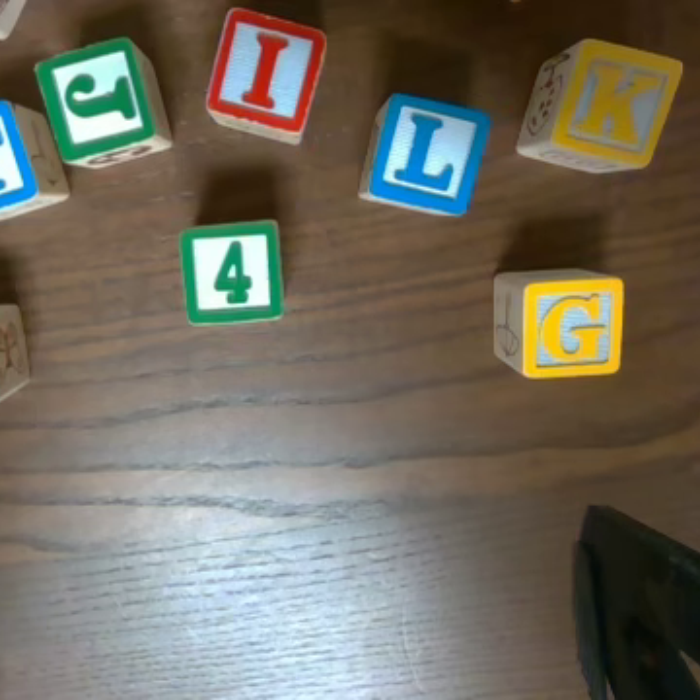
Query: If the arm slides the red-bordered cube at (271, 55) to the left in the image, does that move it away from or toward the blue-lettered block at (430, 135)?
Result: away from
Query: Shifting the blue-lettered block at (430, 135) which way, right or left in the camera view, would widen the horizontal gap between it and the wooden block at (557, 304)?
Result: left
Query: If the wooden block at (557, 304) slid into the green block at (232, 253), which way would the green block at (232, 253) get knocked from the camera's view, left or right?
Result: left
